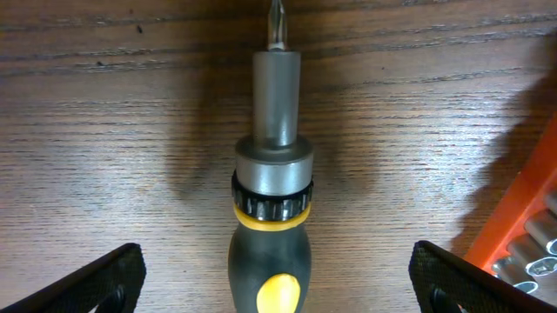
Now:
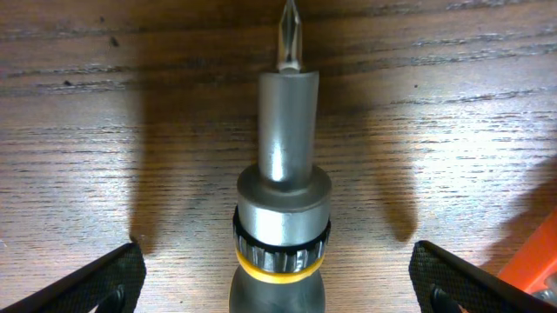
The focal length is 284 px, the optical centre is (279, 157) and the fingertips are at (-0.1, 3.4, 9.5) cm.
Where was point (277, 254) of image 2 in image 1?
[267, 203]
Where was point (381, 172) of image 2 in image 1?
[359, 145]
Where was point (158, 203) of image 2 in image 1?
[168, 172]
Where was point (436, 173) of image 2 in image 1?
[406, 146]
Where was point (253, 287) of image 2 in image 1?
[248, 238]
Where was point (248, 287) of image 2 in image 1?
[244, 240]
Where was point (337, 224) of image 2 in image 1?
[322, 194]
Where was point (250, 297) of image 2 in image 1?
[246, 250]
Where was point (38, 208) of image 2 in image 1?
[66, 175]
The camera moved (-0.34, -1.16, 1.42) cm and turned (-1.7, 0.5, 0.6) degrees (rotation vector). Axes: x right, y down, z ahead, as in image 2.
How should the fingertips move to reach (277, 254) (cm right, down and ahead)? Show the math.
In image 1: (267, 203)
Lens distortion: small
Corrected for the turn = (267, 203) rotated by (1.7, -0.5, -0.6) degrees = (265, 195)
Disparity in y = 195 - 254 = -59 px
Pixels from centre = 195 - 157 = 38 px
Depth = (focal length × move down - pixels from centre × move ahead) / disparity = (284 × (-1.16) - 38 × 1.42) / (-59) = (-329.44 - 53.96) / (-59) = -383.4 / (-59) = 6.5 cm
Right of the camera = (x - centre x) × depth / focal length = (277 - 279) × 6.5 / 284 = 0.0 cm
Down from the camera = (y - centre y) × depth / focal length = (254 - 157) × 6.5 / 284 = 2.2 cm
Offset = (right, down, depth) - fingertips = (0.0, 2.2, 6.5) - (-0.1, 3.4, 9.5) = (0.1, -1.2, -3.0) cm
Between the fingers? no
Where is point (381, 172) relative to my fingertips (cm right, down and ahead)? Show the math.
In image 1: (359, 145)
Lens distortion: small
Corrected for the turn = (359, 145) rotated by (1.7, -0.5, -0.6) degrees = (356, 136)
Disparity in y = 136 - 172 = -36 px
Pixels from centre = 136 - 157 = -21 px
Depth = (focal length × move down - pixels from centre × move ahead) / disparity = (284 × (-1.16) - (-21) × 1.42) / (-36) = (-329.44 - (-29.82)) / (-36) = -299.62 / (-36) = 8.3 cm
Right of the camera = (x - centre x) × depth / focal length = (381 - 279) × 8.3 / 284 = 3.0 cm
Down from the camera = (y - centre y) × depth / focal length = (172 - 157) × 8.3 / 284 = 0.4 cm
Offset = (right, down, depth) - fingertips = (3.0, 0.4, 8.3) - (-0.1, 3.4, 9.5) = (3.1, -3.0, -1.2) cm
Between the fingers? no
